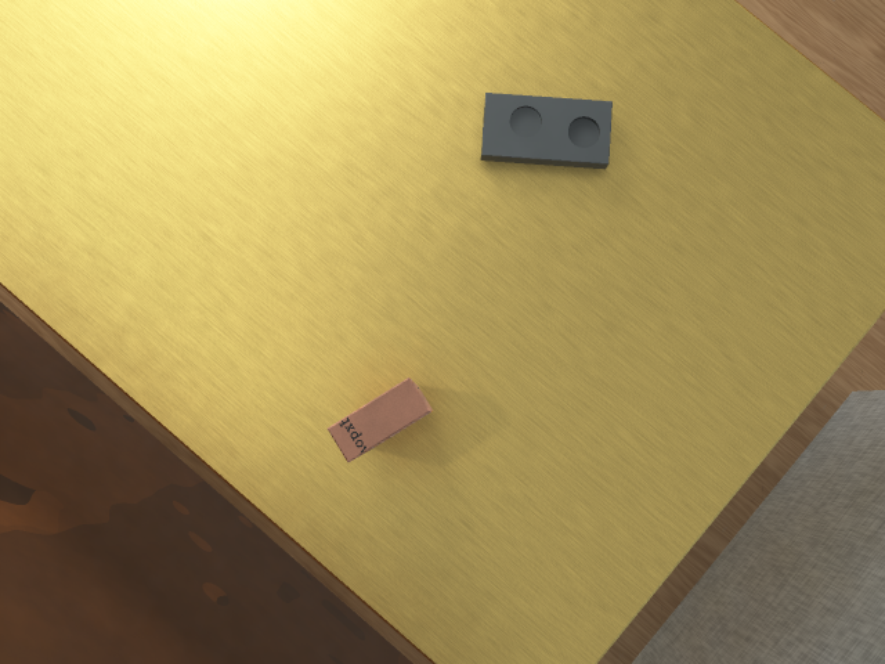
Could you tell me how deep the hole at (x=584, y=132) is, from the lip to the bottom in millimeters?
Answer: 5mm
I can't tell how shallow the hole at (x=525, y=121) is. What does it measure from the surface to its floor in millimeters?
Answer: 3mm
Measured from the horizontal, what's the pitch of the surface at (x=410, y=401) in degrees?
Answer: 0°
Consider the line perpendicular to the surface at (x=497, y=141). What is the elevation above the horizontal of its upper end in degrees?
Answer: 90°
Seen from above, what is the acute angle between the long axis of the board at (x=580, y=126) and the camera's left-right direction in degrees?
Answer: 4°
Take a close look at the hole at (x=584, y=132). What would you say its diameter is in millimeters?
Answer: 24mm
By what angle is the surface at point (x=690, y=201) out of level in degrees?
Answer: 0°
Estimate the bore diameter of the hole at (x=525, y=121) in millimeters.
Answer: 24mm
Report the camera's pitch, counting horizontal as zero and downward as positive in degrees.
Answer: 85°
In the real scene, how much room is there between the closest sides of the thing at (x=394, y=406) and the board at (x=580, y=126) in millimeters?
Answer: 180mm
